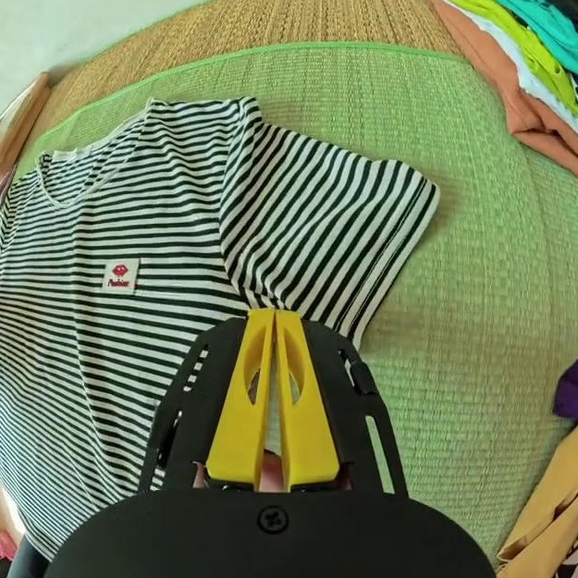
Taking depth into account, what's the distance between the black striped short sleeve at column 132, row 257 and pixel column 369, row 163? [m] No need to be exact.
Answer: The vector from the black striped short sleeve at column 132, row 257 to pixel column 369, row 163 has a length of 0.26 m.
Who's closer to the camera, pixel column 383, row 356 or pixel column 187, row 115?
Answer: From the camera's viewpoint, the closer of pixel column 383, row 356 and pixel column 187, row 115 is pixel column 383, row 356.
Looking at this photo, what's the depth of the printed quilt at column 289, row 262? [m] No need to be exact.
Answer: I don't see any printed quilt in this image.
